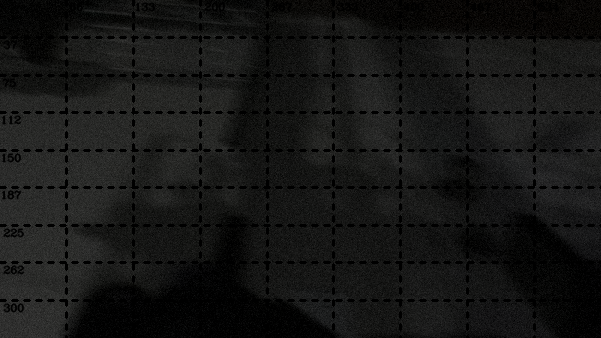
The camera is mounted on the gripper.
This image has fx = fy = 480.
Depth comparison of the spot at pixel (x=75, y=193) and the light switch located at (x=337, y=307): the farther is the spot at pixel (x=75, y=193).
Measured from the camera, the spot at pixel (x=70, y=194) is six hundred seventy millimetres away.
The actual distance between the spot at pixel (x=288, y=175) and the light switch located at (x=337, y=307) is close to two hundred forty-six millimetres.
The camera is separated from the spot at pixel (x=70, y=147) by seven hundred fifty-four millimetres.
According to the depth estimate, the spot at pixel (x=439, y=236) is six hundred seventy-four millimetres from the camera.
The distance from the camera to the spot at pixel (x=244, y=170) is seven hundred fifty-one millimetres.
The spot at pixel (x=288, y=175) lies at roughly seven hundred fifty-four millimetres from the camera.
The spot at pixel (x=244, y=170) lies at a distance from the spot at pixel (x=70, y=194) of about two hundred fifty-four millimetres.
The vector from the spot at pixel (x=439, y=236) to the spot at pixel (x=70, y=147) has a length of five hundred seventy-nine millimetres.
